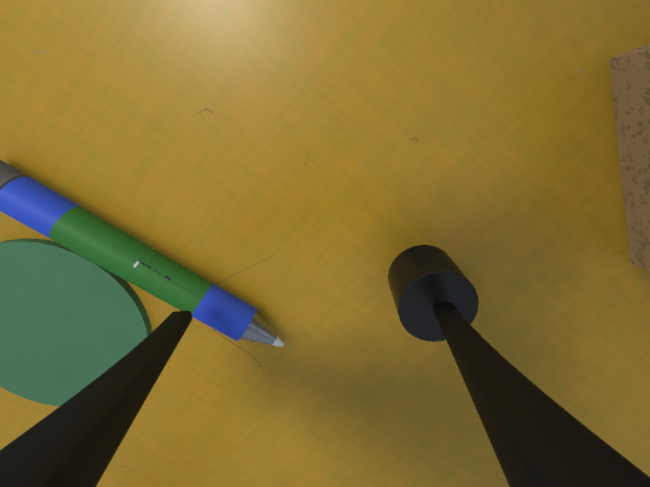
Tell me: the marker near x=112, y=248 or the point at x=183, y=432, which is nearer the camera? Closer: the marker near x=112, y=248
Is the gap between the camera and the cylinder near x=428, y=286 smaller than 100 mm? no
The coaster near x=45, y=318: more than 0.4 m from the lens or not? no
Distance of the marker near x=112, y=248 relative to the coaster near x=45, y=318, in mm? Around 61 mm.
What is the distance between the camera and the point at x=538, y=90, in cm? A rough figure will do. The camera is 12 cm from the point at x=538, y=90.
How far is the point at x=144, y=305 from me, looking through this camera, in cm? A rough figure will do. 16 cm.
